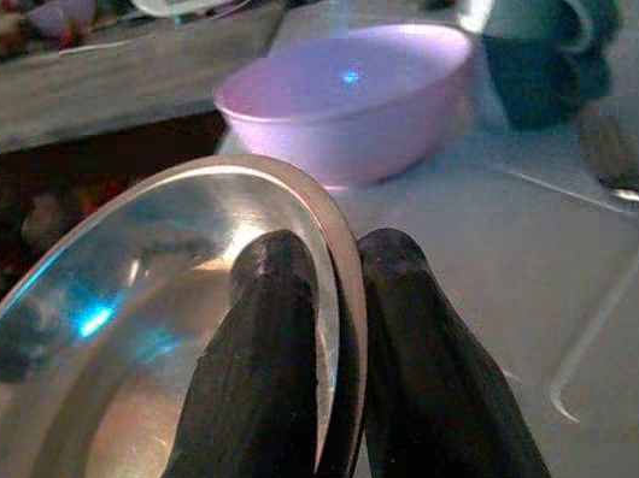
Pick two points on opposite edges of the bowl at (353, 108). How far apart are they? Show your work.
Actual size ≈ 12.2 cm
Edges: (241, 138), (467, 78)
Apparent size = √((467 − 241)² + (138 − 78)²) = 234 px
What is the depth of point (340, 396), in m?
0.070
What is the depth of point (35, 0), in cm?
109.0
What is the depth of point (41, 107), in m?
0.630
